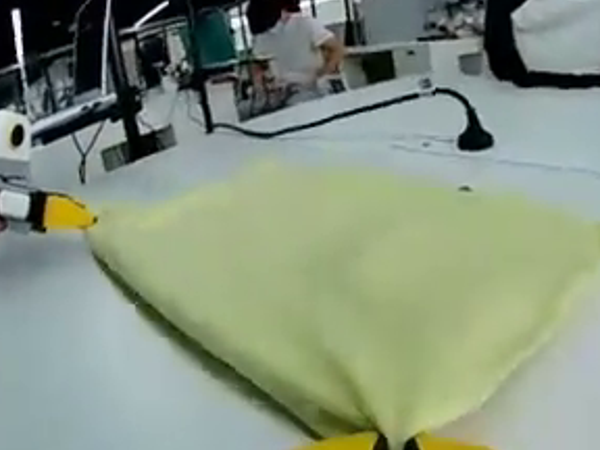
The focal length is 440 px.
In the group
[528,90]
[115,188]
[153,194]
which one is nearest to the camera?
[153,194]

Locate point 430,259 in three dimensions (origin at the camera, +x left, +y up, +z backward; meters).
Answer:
(-0.067, -0.018, -0.220)

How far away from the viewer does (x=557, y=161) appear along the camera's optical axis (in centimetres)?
34.4

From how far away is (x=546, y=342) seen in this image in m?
0.156

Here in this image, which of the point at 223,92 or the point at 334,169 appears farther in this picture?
the point at 223,92

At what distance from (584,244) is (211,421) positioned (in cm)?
20.9

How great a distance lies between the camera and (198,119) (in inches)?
88.53

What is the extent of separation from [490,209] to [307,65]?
7.761 ft

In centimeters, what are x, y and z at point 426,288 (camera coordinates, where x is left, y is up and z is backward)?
(-5.7, -2.9, -19.5)

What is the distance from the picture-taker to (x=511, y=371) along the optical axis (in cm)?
13.8

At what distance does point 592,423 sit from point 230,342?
148 mm

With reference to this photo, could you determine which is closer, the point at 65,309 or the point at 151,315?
the point at 151,315

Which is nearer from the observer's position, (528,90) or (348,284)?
(348,284)

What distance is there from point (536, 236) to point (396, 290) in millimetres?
94

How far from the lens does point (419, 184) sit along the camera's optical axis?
1.076ft

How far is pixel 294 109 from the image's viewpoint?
0.864 meters

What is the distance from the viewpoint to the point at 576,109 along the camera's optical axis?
0.527 meters

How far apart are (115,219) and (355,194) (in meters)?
0.222

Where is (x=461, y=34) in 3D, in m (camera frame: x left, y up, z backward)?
(-1.552, 1.964, -3.949)

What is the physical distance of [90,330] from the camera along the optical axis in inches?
9.62

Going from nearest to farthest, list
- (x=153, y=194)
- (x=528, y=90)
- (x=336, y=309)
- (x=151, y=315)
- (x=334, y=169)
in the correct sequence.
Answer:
(x=336, y=309) < (x=151, y=315) < (x=334, y=169) < (x=153, y=194) < (x=528, y=90)

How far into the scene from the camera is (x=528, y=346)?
14.5 cm

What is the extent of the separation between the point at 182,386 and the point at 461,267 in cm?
14.5
